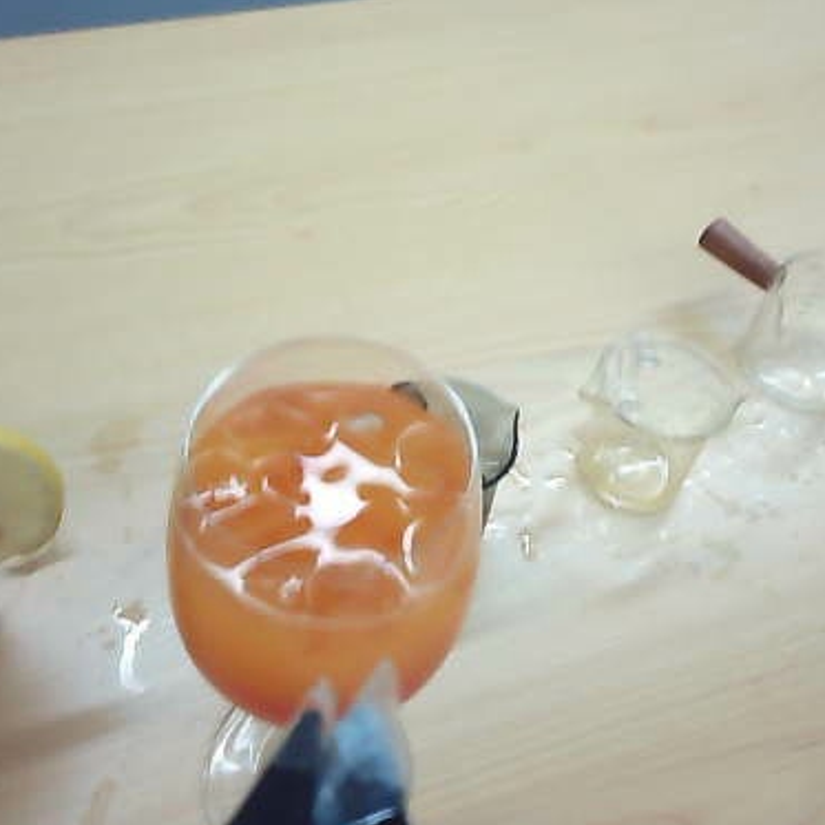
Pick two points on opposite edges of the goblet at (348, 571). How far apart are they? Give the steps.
Physical size ~ 7.2 cm
Edge pixels: (170, 591), (476, 557)
Size in pixels = sqrt((476 - 170)**2 + (591 - 557)**2) = 308 px
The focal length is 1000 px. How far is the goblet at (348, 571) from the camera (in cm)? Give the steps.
Distance from the camera = focal length * physical size / size in pixels = 1000 * 7.2 / 308 = 23.4 cm
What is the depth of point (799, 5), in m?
0.794
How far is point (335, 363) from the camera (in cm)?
25.4
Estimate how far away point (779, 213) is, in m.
0.616
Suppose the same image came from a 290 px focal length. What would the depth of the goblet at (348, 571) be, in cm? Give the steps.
Distance from the camera = focal length * physical size / size in pixels = 290 * 7.2 / 308 = 6.8 cm
